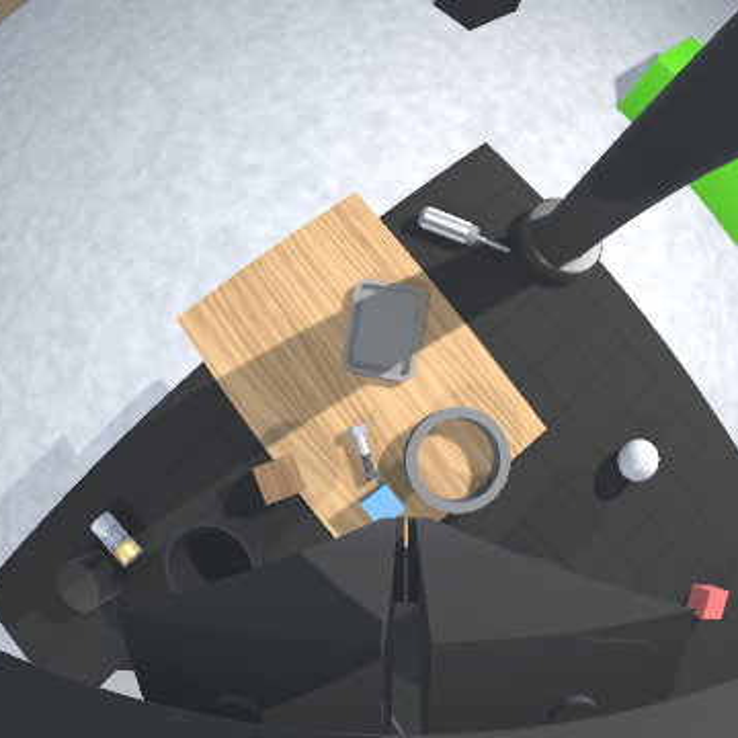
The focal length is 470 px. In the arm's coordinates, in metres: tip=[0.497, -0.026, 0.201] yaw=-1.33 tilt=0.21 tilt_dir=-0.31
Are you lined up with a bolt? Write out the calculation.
Bolt: pixel (363, 449)
Where the gripper would land: (369, 464)
Gap right in the image ≈ -0.005 m
Gap up in the image ≈ 0.014 m
Image right, in the arm's axes = (cos(yaw), sin(yaw)) = (cos(-1.33), sin(-1.33)) = (0.238, -0.971)
Image up, in the arm's axes = (-sin(yaw), cos(yaw)) = (0.971, 0.238)
Move = gap right × image right + gap up × image up = -0.005 × (0.238, -0.971) + 0.014 × (0.971, 0.238) = (0.012, 0.008) m
Goal = tip + move = (0.497, -0.026) + (0.012, 0.008) = (0.509, -0.018) m
Length of the move = √(0.012² + 0.008²) = 0.014 m
Lined up (within 0.02 m)? 0.014 < 0.02, so yes
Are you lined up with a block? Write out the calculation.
Block: pixel (382, 503)
Where the gripper would land: (369, 464)
Gap right in the image ≈ 0.011 m
Gap up in the image ≈ -0.032 m
Image right, in the arm's axes = (cos(yaw), sin(yaw)) = (cos(-1.33), sin(-1.33)) = (0.238, -0.971)
Image up, in the arm's axes = (-sin(yaw), cos(yaw)) = (0.971, 0.238)
Move = gap right × image right + gap up × image up = 0.011 × (0.238, -0.971) + (-0.032) × (0.971, 0.238) = (-0.028, -0.018) m
Goal = tip + move = (0.497, -0.026) + (-0.028, -0.018) = (0.469, -0.044) m
Length of the move = √((-0.028)² + (-0.018)²) = 0.033 m
Lined up (within 0.02 m)? 0.033 ≥ 0.02, so no
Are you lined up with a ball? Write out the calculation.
Ball: pixel (638, 460)
Where the gripper would land: (369, 464)
Gap right in the image ≈ 0.258 m
Gap up in the image ≈ -0.006 m
Image right, in the arm's axes = (cos(yaw), sin(yaw)) = (cos(-1.33), sin(-1.33)) = (0.238, -0.971)
Image up, in the arm's axes = (-sin(yaw), cos(yaw)) = (0.971, 0.238)
Move = gap right × image right + gap up × image up = 0.258 × (0.238, -0.971) + (-0.006) × (0.971, 0.238) = (0.056, -0.252) m
Goal = tip + move = (0.497, -0.026) + (0.056, -0.252) = (0.553, -0.278) m
Length of the move = √(0.056² + (-0.252)²) = 0.258 m
Lined up (within 0.02 m)? 0.258 ≥ 0.02, so no
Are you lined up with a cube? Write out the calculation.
Cube: pixel (279, 478)
Where the gripper would land: (369, 464)
Gap right in the image ≈ -0.077 m
Gap up in the image ≈ -0.011 m
Image right, in the arm's axes = (cos(yaw), sin(yaw)) = (cos(-1.33), sin(-1.33)) = (0.238, -0.971)
Image up, in the arm's axes = (-sin(yaw), cos(yaw)) = (0.971, 0.238)
Move = gap right × image right + gap up × image up = -0.077 × (0.238, -0.971) + (-0.011) × (0.971, 0.238) = (-0.029, 0.072) m
Goal = tip + move = (0.497, -0.026) + (-0.029, 0.072) = (0.468, 0.046) m
Length of the move = √((-0.029)² + 0.072²) = 0.078 m
Lined up (within 0.02 m)? 0.078 ≥ 0.02, so no
